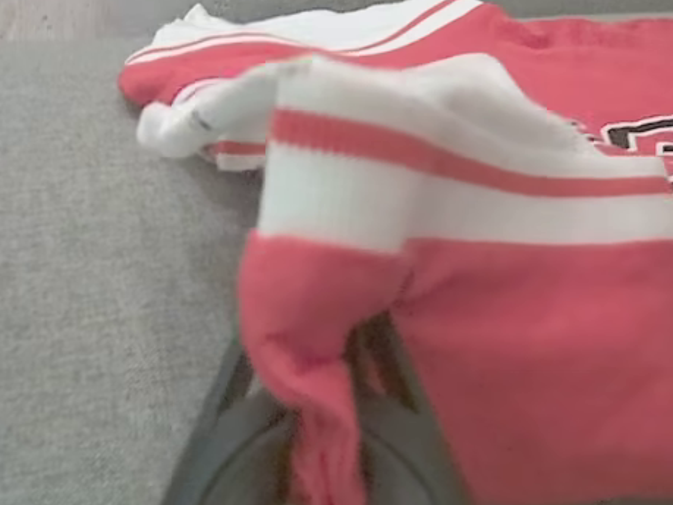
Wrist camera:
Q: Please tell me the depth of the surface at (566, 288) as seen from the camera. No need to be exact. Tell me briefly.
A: Maybe 12cm.
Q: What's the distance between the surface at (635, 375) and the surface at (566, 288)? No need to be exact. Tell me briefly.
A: ~2cm
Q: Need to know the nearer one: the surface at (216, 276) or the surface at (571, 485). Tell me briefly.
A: the surface at (571, 485)
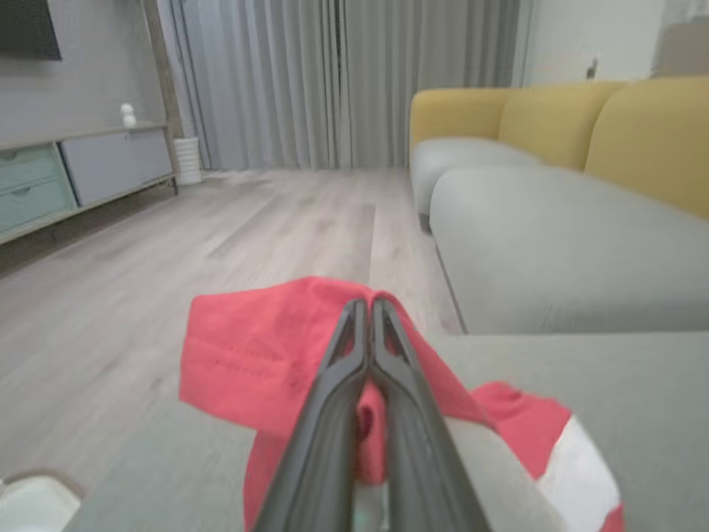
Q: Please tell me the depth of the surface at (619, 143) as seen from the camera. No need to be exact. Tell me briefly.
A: Maybe 123cm.
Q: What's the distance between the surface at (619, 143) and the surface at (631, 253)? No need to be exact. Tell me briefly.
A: ~89cm
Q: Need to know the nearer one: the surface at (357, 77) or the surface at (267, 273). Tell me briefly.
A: the surface at (267, 273)
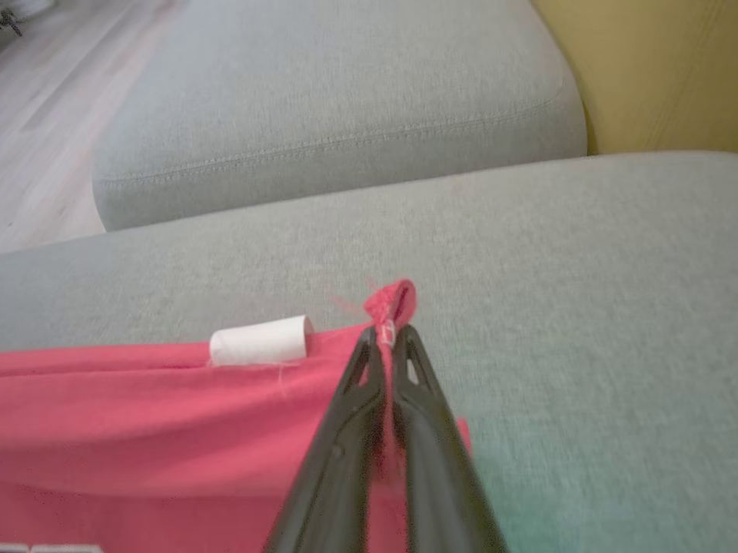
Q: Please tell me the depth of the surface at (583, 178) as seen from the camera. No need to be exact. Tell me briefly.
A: Maybe 25cm.
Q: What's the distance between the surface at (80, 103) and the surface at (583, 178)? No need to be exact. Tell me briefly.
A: ~177cm
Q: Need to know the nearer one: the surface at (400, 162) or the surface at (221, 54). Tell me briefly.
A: the surface at (400, 162)
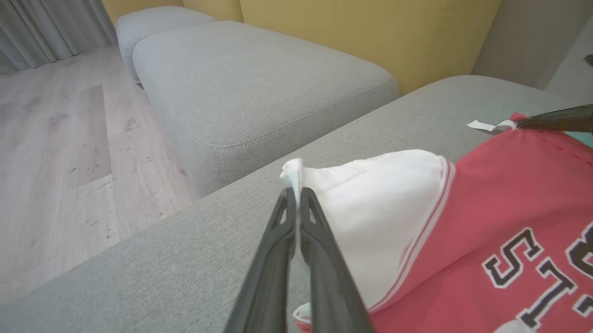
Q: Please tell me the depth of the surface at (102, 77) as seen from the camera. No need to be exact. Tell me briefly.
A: Maybe 168cm.
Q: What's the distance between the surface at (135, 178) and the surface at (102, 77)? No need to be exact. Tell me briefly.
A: ~144cm
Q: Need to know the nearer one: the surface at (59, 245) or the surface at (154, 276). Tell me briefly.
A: the surface at (154, 276)
